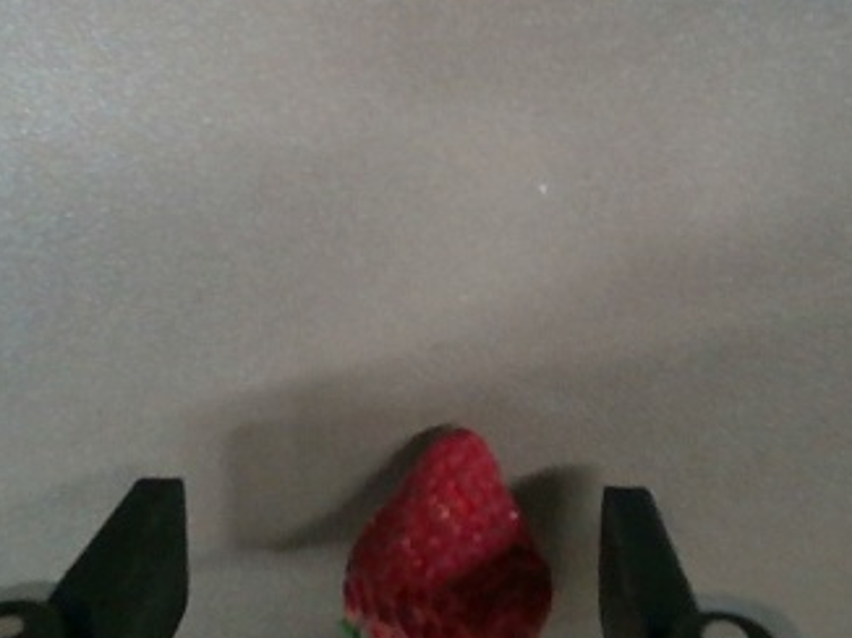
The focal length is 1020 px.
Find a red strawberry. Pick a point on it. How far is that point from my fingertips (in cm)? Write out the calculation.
Where the fingertips would meet: at (391, 567), depth ≈ 16.4 cm
Red strawberry: at (448, 571), depth ≈ 14.8 cm
Forward = object depth − fingertip depth = 14.8 − 16.4 = -1.6 cm
Right of the fingertips ≈ 0.9 cm
Down from the fingertips ≈ -0.6 cm
Straight-line distance = √(forward² + right² + down²) = √((-1.6)² + 0.9² + (-0.6)²) = 1.9 cm
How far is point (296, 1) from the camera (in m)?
0.152
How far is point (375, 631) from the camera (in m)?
0.150
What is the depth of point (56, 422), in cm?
16.2
